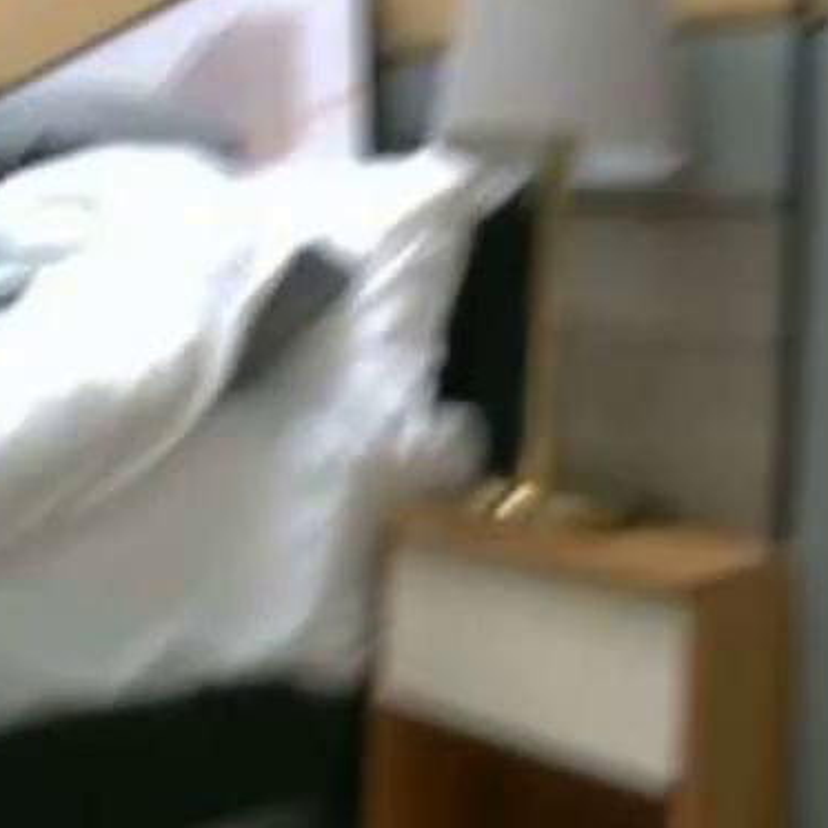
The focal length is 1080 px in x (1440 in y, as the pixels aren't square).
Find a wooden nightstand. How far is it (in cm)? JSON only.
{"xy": [578, 715], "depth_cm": 108.8}
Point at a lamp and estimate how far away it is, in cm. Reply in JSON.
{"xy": [564, 65], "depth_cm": 118.9}
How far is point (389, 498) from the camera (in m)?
1.251
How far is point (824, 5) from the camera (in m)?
1.270
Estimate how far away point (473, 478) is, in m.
1.408
